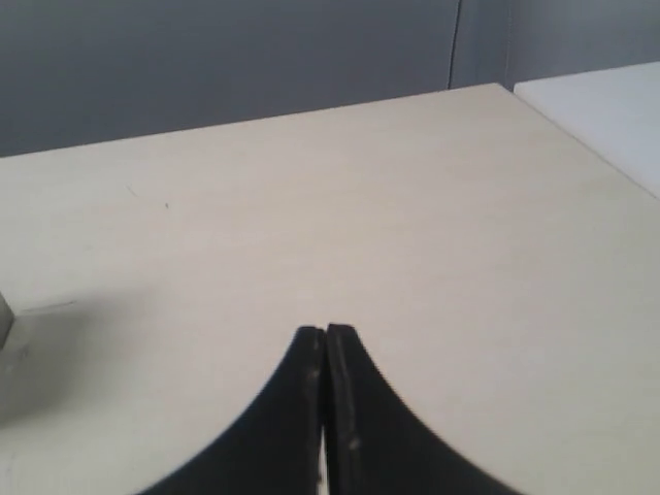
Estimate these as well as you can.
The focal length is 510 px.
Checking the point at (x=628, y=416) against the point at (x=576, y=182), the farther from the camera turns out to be the point at (x=576, y=182).
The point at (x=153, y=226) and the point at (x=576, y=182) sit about 410 mm from each other.
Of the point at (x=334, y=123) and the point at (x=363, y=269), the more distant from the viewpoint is the point at (x=334, y=123).
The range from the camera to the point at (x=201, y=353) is 355 mm.
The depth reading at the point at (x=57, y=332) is 382 mm.
